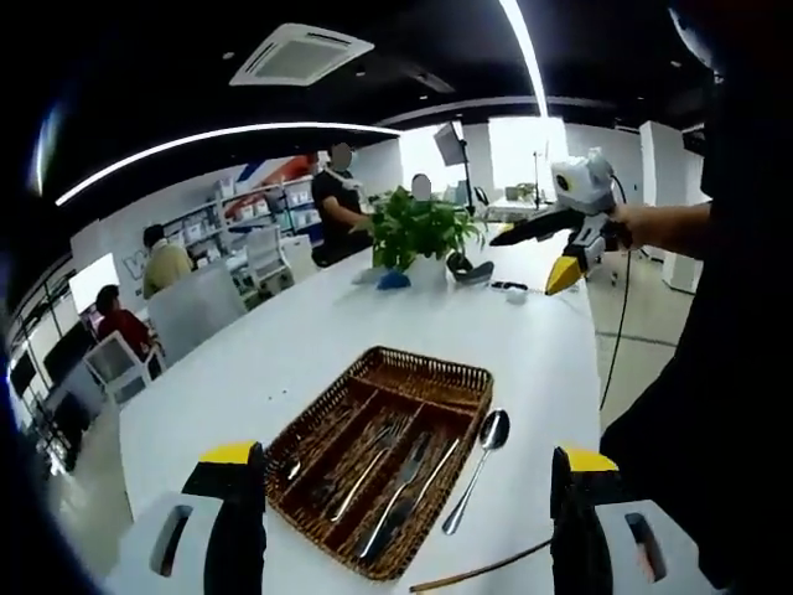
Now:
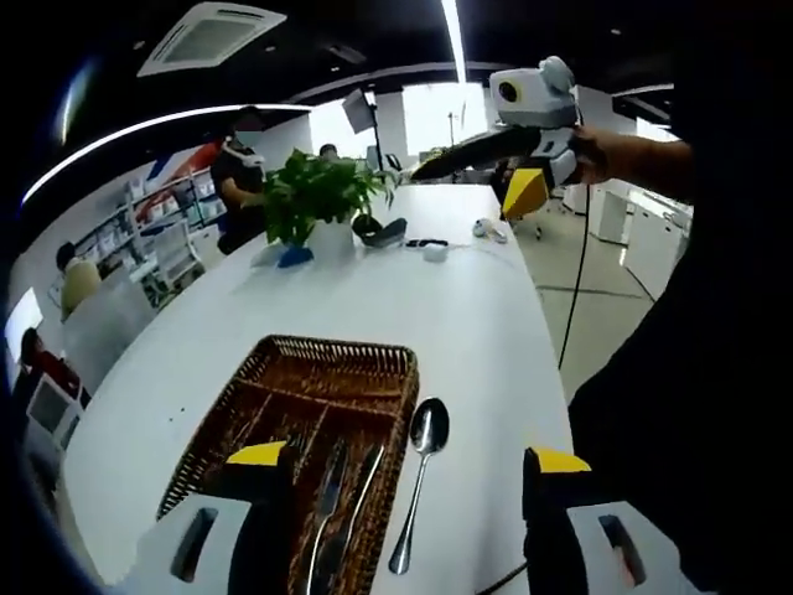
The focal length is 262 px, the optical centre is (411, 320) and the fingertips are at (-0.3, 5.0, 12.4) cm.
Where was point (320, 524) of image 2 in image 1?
[397, 489]
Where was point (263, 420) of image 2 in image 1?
[366, 409]
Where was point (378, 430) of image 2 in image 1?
[457, 427]
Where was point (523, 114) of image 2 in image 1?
[573, 201]
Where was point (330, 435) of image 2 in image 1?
[418, 426]
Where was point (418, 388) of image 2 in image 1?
[490, 401]
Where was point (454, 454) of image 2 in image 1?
[509, 453]
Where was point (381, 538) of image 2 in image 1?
[442, 504]
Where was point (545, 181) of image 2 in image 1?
[579, 267]
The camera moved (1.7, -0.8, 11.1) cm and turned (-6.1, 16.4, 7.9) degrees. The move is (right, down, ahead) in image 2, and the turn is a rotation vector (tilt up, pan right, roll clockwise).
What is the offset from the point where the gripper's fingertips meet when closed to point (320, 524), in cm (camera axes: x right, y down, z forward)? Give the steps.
Match in image 1: (397, 489)
Lens distortion: too large to triangulate
Depth ≈ 19.0 cm
Right of the camera ≈ -9.1 cm
Down from the camera ≈ 20.4 cm
Offset = (right, down, depth) - fingertips = (-9.1, 20.4, 19.0) - (-0.3, 5.0, 12.4) = (-8.8, 15.4, 6.6) cm
Between the fingers? no
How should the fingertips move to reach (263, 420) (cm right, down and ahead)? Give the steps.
Match in image 1: (366, 409)
Lens distortion: too large to triangulate
Depth ≈ 26.4 cm
Right of the camera ≈ -17.9 cm
Down from the camera ≈ 12.1 cm
Offset = (right, down, depth) - fingertips = (-17.9, 12.1, 26.4) - (-0.3, 5.0, 12.4) = (-17.6, 7.1, 14.0) cm
Between the fingers? no
